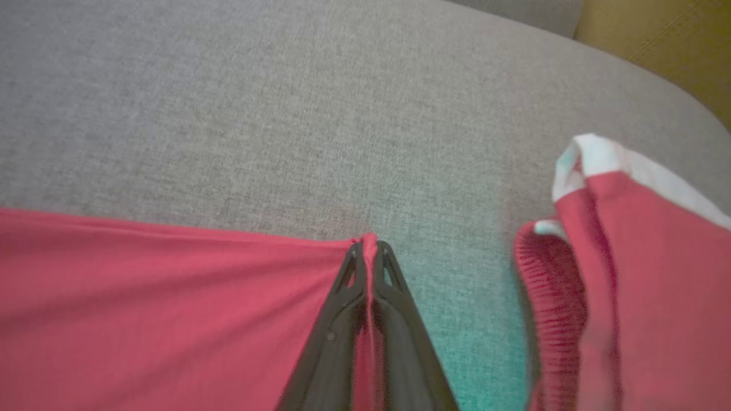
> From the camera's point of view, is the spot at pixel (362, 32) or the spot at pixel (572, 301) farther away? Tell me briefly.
The spot at pixel (362, 32) is the more distant one.
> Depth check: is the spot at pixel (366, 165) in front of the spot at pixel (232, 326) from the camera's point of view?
No
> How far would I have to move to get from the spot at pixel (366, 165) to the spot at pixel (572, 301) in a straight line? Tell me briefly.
~8.7 cm
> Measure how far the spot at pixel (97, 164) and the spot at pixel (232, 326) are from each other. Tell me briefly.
Straight line: 7.7 cm.
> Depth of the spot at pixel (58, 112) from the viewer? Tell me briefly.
Depth: 10.1 cm.
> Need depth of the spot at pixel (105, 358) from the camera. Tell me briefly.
The depth is 7.9 cm.
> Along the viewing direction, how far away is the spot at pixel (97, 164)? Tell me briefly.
About 9.7 cm from the camera.
